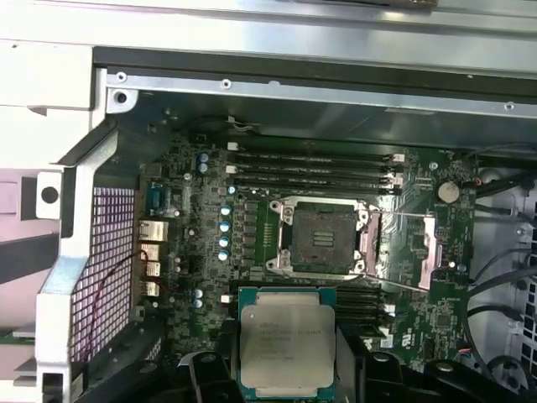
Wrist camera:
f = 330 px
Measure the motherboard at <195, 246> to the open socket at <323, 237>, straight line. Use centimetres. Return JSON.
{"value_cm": 12.0}
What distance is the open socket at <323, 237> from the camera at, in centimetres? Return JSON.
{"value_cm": 31.0}
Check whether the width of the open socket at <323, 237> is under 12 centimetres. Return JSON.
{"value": true}
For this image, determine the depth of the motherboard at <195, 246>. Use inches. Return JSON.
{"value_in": 12.3}
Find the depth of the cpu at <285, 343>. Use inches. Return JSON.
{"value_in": 5.9}
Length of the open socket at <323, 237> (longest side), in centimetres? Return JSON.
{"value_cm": 13.3}
